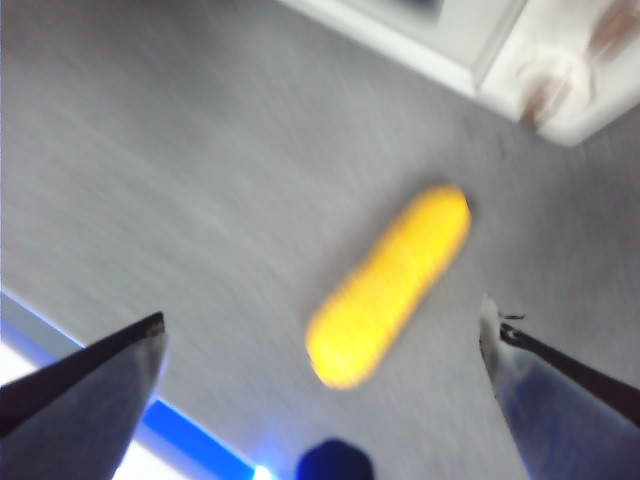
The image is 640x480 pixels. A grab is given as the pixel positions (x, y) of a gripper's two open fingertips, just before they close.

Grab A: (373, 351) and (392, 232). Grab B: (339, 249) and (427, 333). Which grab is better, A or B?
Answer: B

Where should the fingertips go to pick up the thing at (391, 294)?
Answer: [[358, 246], [429, 305]]

